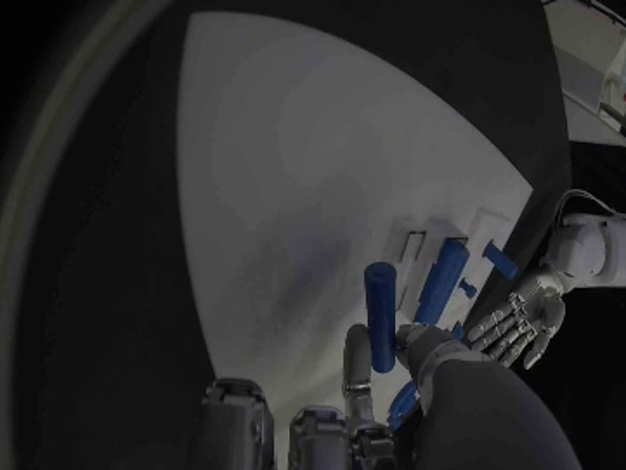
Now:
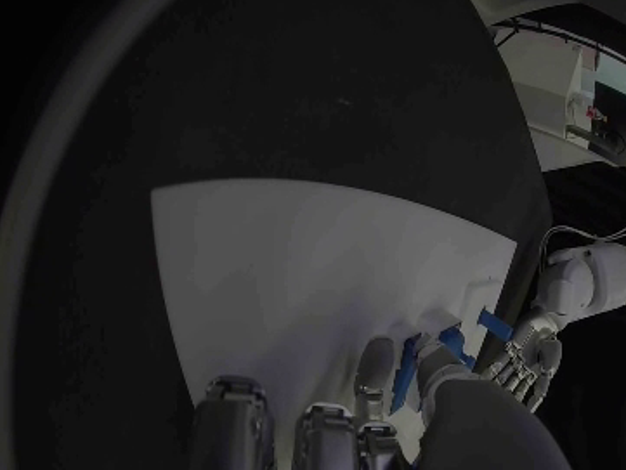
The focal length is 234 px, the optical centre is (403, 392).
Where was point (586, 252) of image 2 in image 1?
[603, 222]
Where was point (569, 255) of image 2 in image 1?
[585, 221]
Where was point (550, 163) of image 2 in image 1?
[578, 135]
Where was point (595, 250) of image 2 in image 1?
[612, 223]
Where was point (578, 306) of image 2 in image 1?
[587, 271]
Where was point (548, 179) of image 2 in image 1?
[572, 149]
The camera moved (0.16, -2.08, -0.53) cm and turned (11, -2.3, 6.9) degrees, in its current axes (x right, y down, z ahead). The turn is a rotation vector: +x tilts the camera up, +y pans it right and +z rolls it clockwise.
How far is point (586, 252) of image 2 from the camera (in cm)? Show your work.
Match in image 1: (603, 222)
Lens distortion: too large to triangulate
Estimated depth ≈ 32.4 cm
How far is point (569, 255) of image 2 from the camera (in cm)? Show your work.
Match in image 1: (585, 221)
Lens distortion: too large to triangulate
Estimated depth ≈ 33.4 cm
